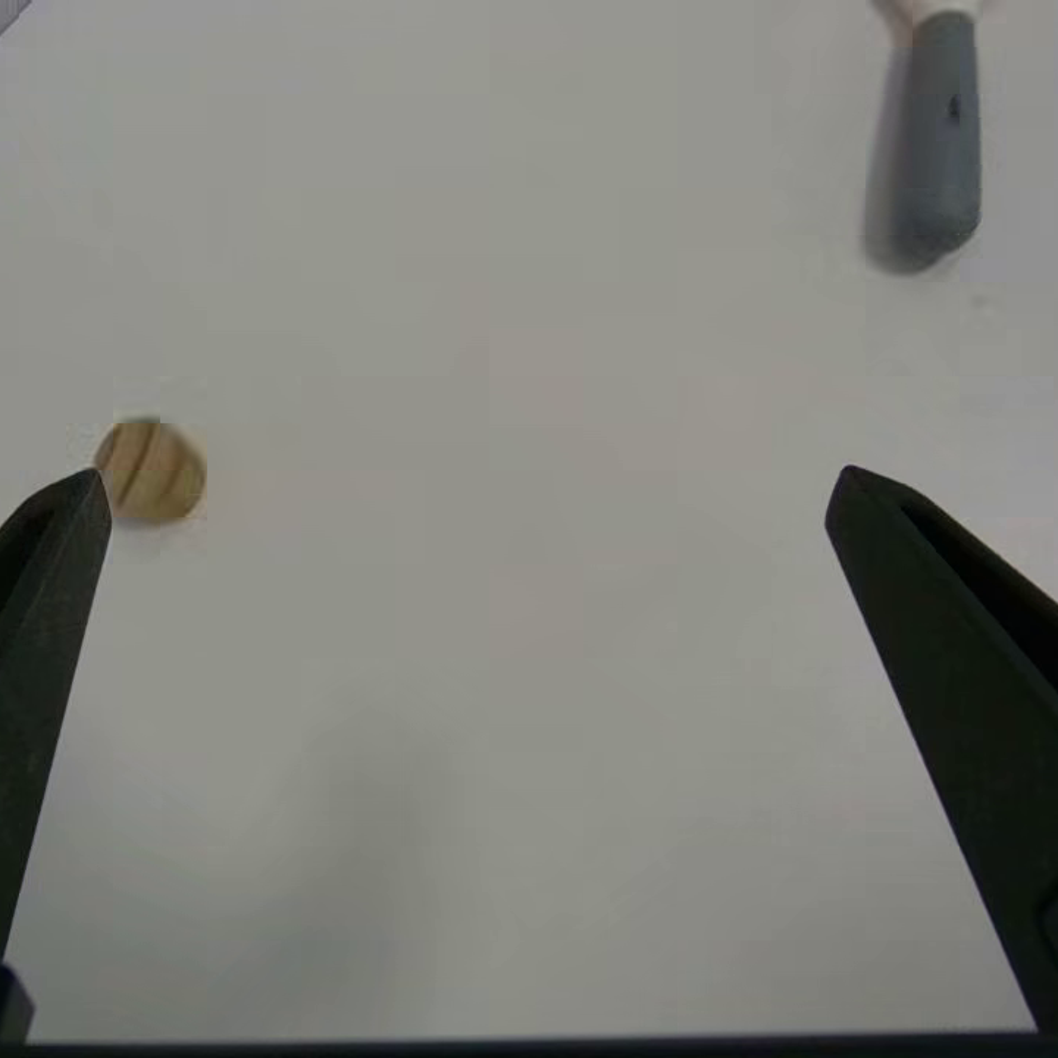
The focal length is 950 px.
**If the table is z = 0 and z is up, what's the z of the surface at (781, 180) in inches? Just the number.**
0.0

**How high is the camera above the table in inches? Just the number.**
11.9

